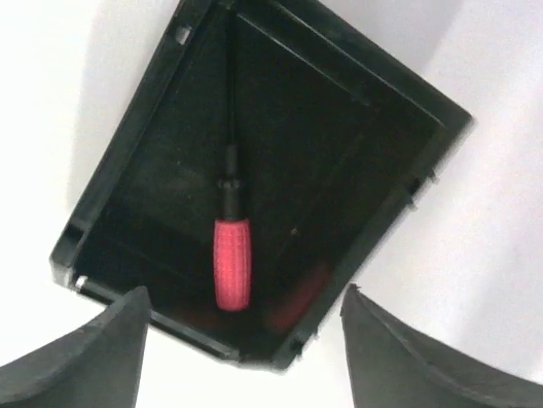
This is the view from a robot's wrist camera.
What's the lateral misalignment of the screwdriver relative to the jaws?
left 0.9 cm
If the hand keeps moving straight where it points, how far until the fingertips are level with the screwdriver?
7.0 cm
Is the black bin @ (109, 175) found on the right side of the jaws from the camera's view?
nope
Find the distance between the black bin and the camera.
18.8 cm
